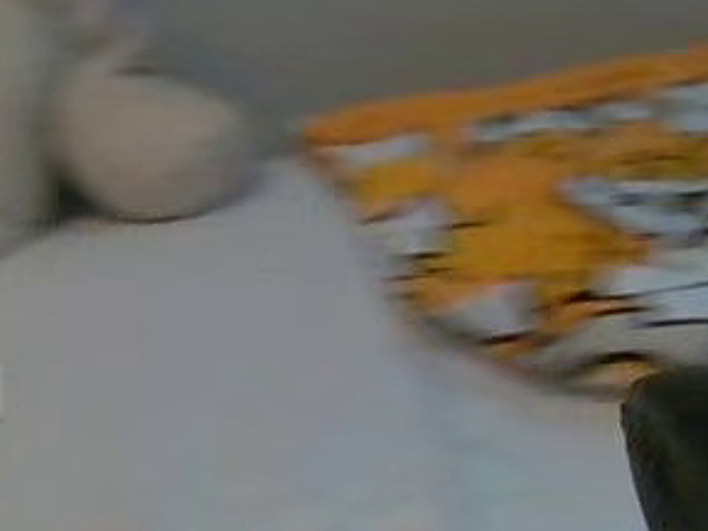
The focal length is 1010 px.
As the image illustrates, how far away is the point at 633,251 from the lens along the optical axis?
722mm

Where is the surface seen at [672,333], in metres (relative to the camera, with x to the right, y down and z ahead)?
(0.161, 0.036, 0.533)

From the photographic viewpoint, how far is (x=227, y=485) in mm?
535

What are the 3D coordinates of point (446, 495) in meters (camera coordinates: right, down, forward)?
(0.046, 0.116, 0.506)

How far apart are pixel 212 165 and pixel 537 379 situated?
474 mm

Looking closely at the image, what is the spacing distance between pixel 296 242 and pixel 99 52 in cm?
30.5

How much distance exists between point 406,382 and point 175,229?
0.381 metres

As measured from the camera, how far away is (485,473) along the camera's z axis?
521mm

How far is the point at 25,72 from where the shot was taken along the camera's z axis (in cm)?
95.6

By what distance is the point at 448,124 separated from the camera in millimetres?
1046

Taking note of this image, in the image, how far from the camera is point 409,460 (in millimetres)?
539

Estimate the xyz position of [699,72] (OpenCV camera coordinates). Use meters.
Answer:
(0.356, -0.199, 1.108)

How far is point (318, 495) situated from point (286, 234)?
39.3 centimetres

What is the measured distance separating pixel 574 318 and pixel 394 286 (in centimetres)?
19.6

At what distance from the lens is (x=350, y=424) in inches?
22.90

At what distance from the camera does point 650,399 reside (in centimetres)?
10.3

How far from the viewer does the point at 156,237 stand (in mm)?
916
